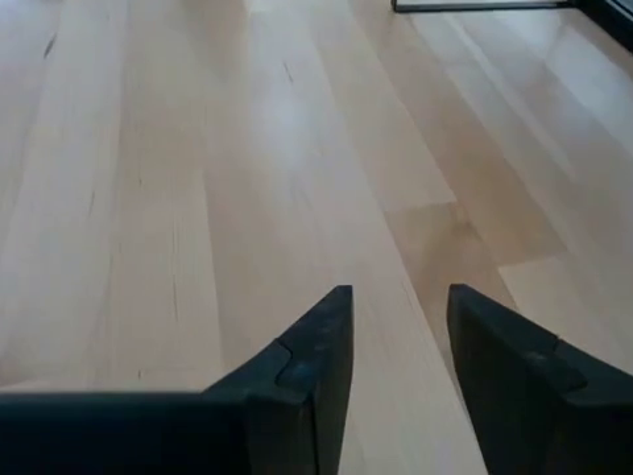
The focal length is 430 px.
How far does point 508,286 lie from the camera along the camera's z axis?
0.217 metres

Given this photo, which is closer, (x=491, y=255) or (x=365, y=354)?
(x=365, y=354)

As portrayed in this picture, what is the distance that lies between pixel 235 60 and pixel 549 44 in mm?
282

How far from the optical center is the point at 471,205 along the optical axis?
251mm

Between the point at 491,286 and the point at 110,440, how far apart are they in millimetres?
210

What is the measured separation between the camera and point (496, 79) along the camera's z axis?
1.101 ft

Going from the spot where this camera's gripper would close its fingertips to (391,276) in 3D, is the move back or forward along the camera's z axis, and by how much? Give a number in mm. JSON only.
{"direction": "forward", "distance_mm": 111}

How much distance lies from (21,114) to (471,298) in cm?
30.3

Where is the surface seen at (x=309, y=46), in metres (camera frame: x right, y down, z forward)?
(-0.005, -0.155, 0.349)

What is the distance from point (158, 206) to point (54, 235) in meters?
0.051

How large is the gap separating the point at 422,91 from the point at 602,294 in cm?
19.0

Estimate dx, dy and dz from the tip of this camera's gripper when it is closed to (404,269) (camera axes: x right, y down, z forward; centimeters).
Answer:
(2.6, -0.1, 11.3)

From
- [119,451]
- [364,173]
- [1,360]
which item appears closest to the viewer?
[119,451]

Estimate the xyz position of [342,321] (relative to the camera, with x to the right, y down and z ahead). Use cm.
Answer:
(0.5, 1.6, 8.4)

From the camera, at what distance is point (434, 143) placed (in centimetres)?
28.4

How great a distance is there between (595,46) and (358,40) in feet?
0.749

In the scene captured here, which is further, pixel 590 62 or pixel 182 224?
pixel 590 62

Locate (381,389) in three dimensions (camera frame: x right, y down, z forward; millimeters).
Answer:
(29, 66, 183)

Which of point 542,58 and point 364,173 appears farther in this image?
point 542,58

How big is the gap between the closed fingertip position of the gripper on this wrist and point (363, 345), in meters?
0.093

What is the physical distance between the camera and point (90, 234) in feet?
0.748

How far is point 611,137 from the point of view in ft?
0.977

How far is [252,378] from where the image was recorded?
64 mm

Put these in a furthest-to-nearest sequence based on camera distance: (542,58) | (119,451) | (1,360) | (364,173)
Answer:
(542,58) > (364,173) > (1,360) > (119,451)

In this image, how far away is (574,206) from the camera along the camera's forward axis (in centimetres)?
25.3

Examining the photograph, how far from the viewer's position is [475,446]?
0.557 ft

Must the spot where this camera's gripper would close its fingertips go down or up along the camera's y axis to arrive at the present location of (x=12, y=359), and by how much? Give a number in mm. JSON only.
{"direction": "down", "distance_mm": 32}
